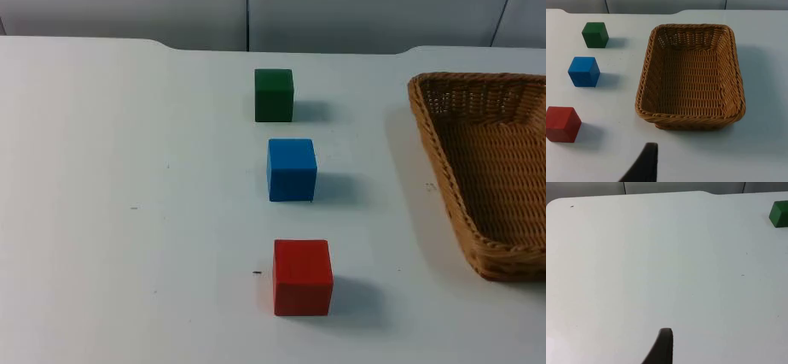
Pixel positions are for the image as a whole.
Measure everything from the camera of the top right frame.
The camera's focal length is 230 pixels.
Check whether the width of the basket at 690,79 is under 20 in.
yes
